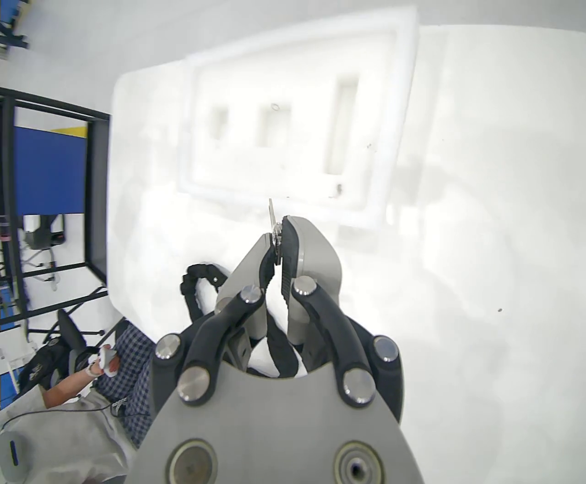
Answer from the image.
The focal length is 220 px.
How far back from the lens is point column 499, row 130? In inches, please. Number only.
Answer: 7.4
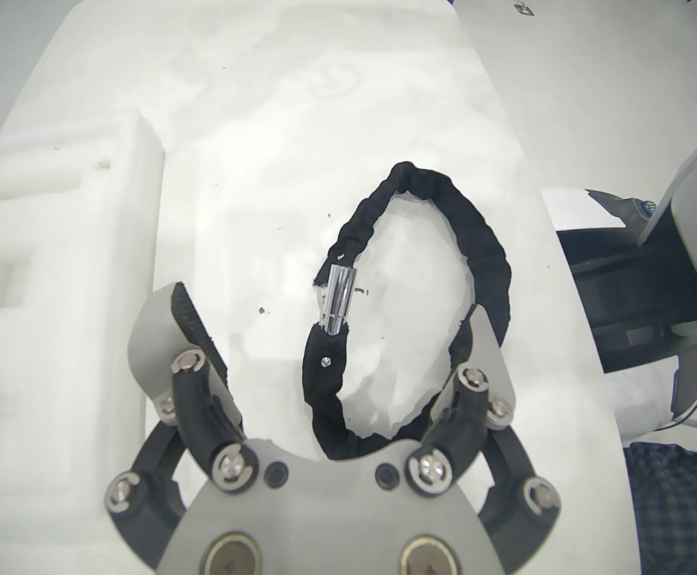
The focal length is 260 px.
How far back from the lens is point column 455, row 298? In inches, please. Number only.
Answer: 8.8
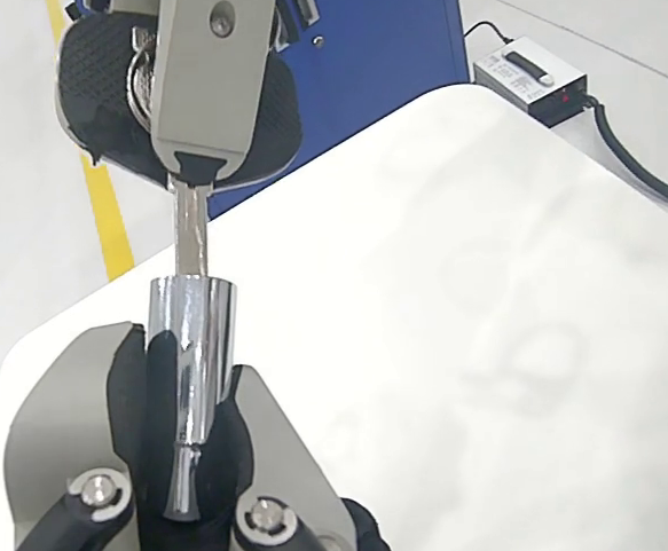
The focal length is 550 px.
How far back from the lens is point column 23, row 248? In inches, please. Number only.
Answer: 76.4
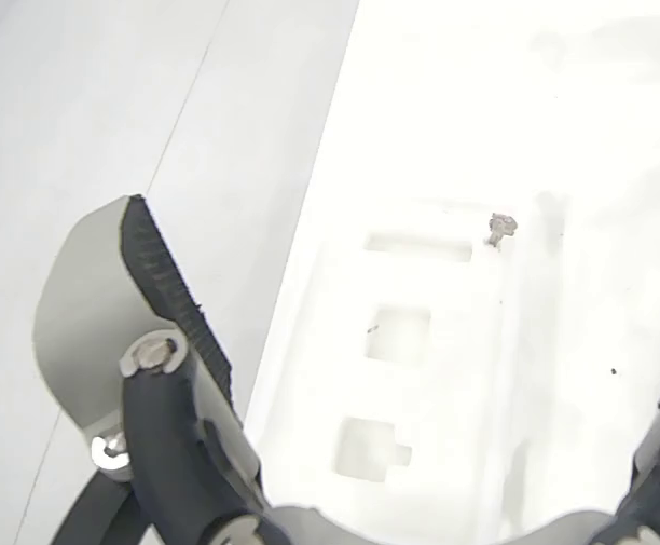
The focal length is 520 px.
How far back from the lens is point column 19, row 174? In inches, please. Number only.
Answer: 62.8
